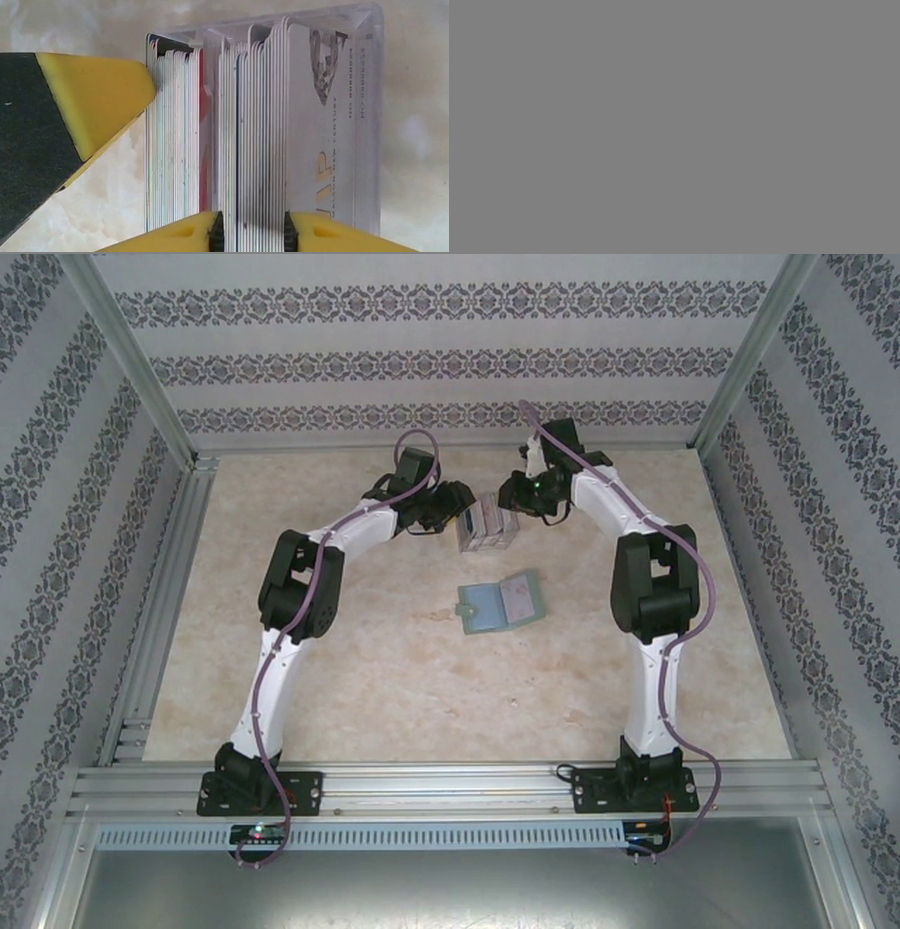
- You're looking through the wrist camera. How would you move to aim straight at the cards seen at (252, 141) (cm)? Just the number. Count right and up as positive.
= [0.0, 0.7]
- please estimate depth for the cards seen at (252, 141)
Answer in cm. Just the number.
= 11.5
